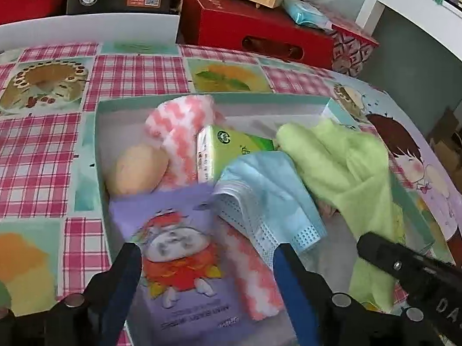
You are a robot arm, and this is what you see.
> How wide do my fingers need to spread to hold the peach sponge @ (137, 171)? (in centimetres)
4.0 centimetres.
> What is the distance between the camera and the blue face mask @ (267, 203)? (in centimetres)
16.9 centimetres.
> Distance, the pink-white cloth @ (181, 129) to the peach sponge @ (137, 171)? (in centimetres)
5.0 centimetres.
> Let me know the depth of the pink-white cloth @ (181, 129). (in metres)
0.205 metres.
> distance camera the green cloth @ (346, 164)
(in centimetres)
18.7 centimetres.
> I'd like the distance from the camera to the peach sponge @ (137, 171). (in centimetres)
18.0 centimetres.
